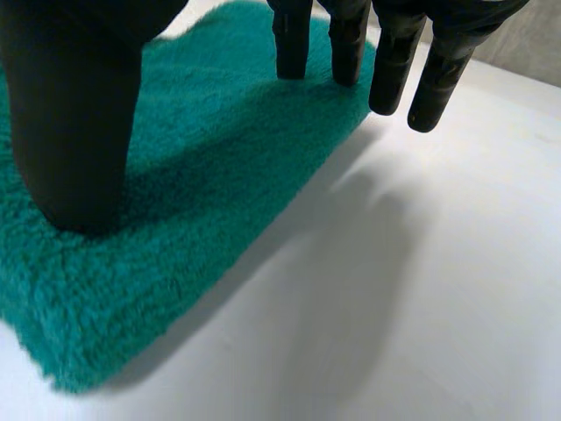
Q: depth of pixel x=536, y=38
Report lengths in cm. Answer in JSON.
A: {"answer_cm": 47.7}
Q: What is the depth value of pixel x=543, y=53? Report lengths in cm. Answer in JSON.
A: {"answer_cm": 47.9}
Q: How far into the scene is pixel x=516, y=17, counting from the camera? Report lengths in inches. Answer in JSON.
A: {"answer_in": 19.0}
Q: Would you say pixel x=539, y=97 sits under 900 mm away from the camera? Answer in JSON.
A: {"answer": true}
